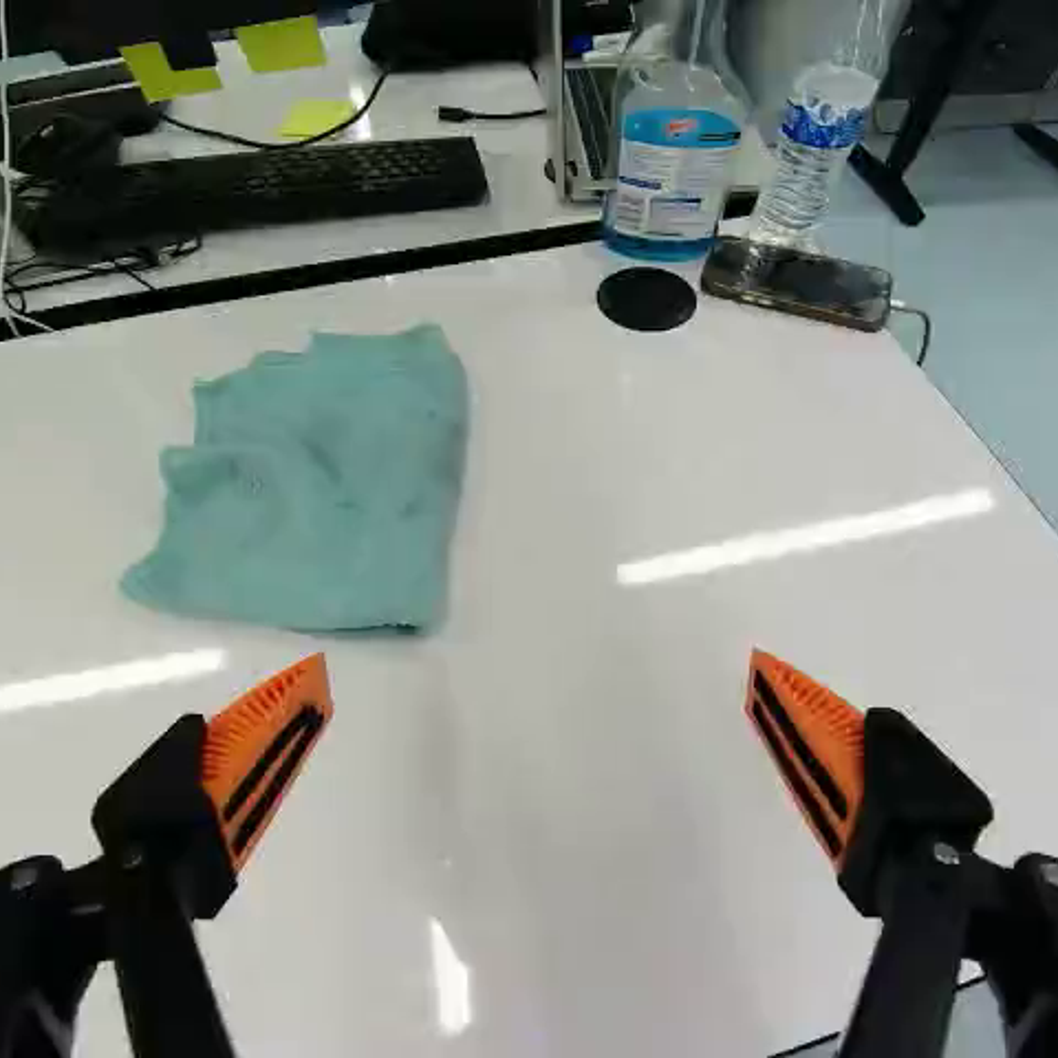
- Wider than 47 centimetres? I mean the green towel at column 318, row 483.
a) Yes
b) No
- b
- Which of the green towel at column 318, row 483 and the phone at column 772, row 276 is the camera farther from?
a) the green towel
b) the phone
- b
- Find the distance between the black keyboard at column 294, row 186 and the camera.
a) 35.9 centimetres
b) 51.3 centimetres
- b
